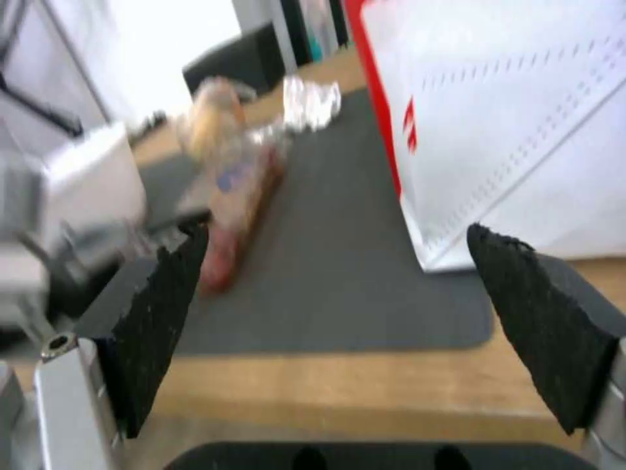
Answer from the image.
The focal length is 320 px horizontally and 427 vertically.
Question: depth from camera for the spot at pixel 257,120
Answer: Depth: 61.2 cm.

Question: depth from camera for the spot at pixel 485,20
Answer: Depth: 14.8 cm.

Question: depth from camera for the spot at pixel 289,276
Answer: Depth: 27.0 cm.

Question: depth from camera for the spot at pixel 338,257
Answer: Depth: 26.4 cm.

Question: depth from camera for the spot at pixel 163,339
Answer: Depth: 8.9 cm.

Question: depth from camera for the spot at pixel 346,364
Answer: Depth: 20.0 cm.

